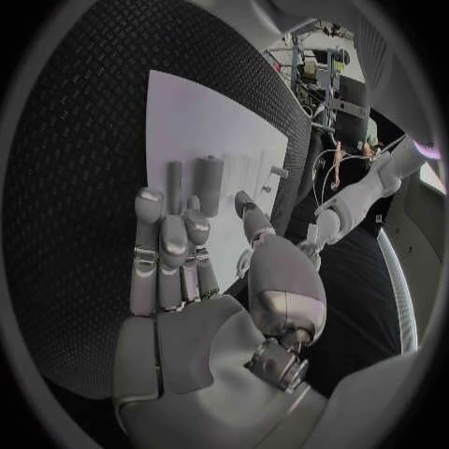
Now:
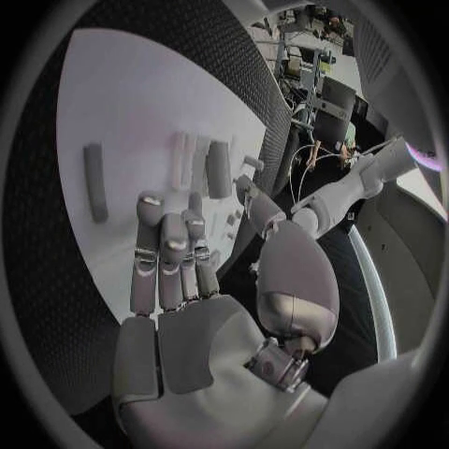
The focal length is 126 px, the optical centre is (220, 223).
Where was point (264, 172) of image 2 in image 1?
[288, 179]
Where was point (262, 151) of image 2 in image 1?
[286, 159]
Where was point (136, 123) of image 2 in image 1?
[192, 146]
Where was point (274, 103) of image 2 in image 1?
[293, 114]
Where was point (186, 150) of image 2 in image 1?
[226, 165]
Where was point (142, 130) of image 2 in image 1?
[197, 151]
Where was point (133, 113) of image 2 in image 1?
[190, 139]
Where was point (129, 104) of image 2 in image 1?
[187, 132]
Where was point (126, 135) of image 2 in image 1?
[186, 154]
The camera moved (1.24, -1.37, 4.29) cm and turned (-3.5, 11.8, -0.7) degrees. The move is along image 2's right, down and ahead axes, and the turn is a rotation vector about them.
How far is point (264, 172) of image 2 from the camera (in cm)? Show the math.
Same point in image 1: (288, 179)
Lens distortion: too large to triangulate
Estimated depth ≈ 43.2 cm
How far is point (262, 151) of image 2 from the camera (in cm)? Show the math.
Same point in image 1: (286, 159)
Lens distortion: too large to triangulate
Estimated depth ≈ 34.2 cm
